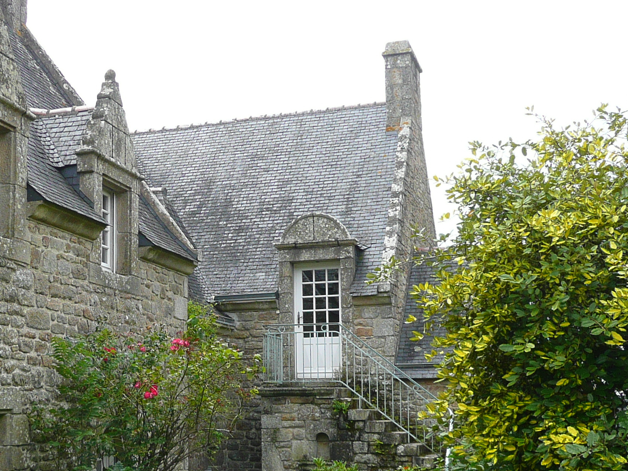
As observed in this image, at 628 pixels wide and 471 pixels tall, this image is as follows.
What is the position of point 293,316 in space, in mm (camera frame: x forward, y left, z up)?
(17064, 388, -1528)

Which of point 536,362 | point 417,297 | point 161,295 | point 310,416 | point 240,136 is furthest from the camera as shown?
point 240,136

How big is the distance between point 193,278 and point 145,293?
5.65m

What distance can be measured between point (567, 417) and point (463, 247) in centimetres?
206

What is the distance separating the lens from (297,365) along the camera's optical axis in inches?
671

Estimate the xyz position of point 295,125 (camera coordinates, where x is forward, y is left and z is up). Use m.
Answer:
(20.78, 0.44, 2.48)

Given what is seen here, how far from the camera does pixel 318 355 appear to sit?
16981 millimetres

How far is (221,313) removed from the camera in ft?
56.6

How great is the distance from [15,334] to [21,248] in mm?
917

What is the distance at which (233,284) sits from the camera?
57.6 ft

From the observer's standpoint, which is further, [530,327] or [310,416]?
[310,416]

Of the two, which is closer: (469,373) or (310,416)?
(469,373)

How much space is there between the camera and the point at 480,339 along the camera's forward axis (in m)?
7.87

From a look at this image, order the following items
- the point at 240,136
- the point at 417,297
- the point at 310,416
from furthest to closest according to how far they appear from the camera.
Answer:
1. the point at 240,136
2. the point at 310,416
3. the point at 417,297

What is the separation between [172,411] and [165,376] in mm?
470

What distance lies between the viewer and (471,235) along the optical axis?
28.7ft

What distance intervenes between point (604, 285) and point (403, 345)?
9540mm

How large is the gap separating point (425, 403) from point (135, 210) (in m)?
5.59

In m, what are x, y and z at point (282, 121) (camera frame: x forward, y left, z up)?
(21.05, 0.75, 2.63)

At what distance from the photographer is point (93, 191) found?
36.0ft

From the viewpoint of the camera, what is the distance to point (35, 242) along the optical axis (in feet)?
31.7

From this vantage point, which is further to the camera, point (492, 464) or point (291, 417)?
point (291, 417)

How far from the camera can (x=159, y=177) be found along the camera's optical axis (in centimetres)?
2073
